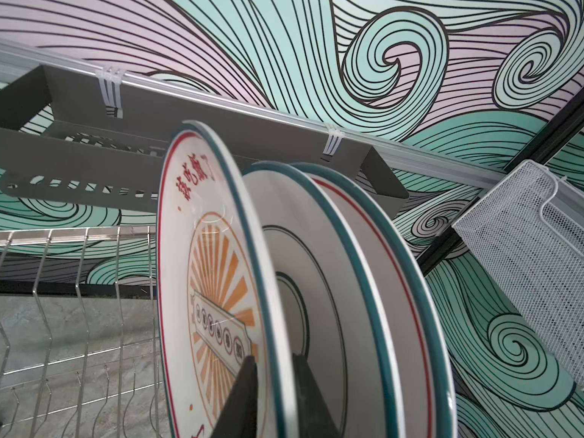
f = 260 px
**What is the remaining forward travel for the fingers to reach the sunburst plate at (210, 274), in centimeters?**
Approx. 5.3 centimeters

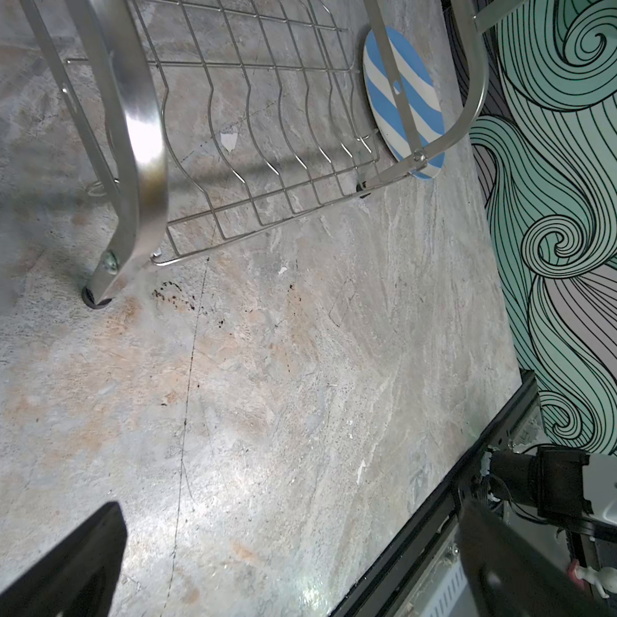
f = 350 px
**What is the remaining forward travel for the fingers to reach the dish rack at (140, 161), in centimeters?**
Approx. 5.1 centimeters

